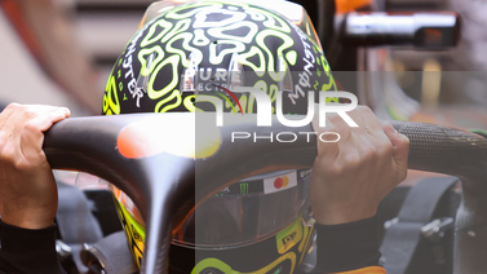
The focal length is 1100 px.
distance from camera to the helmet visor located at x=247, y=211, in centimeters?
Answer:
107.8 cm
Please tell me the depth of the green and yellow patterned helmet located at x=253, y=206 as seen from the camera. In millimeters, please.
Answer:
1078 mm
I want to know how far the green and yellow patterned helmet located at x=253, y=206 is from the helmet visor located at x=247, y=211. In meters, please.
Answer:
0.008 m
